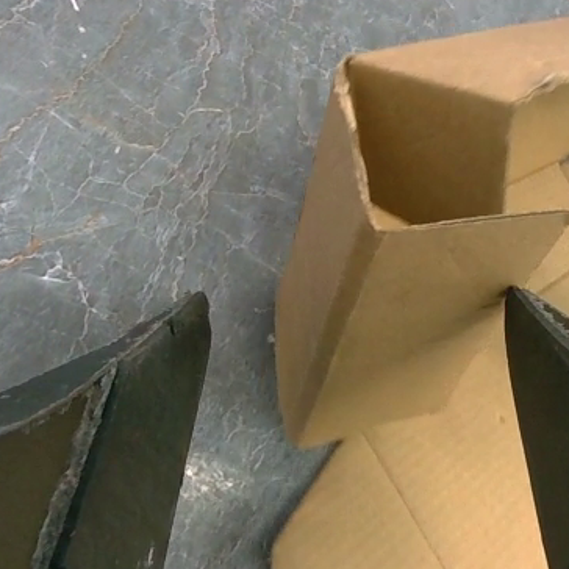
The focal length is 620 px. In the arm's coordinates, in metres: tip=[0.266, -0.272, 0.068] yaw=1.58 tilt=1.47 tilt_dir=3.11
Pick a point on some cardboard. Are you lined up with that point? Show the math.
Cardboard: pixel (383, 172)
Where the gripper would land, going straight down: (354, 308)
Error right in the image ≈ 0.000 m
Error up in the image ≈ 0.028 m
Image right, in the arm's axes = (cos(yaw), sin(yaw)) = (cos(1.58), sin(1.58)) = (-0.009, 1.000)
Image up, in the arm's axes = (-sin(yaw), cos(yaw)) = (-1.000, -0.009)
Move = error right * image right + error up * image up = 0.000 * (-0.009, 1.000) + 0.028 * (-1.000, -0.009) = (-0.028, 0.000) m
Target = tip + move = (0.266, -0.272) + (-0.028, 0.000) = (0.238, -0.272) m
Distance to move = sqrt((-0.028)^2 + 0.000^2) = 0.028 m
Lined up (within 0.02 m)? 0.028 >= 0.02, so no
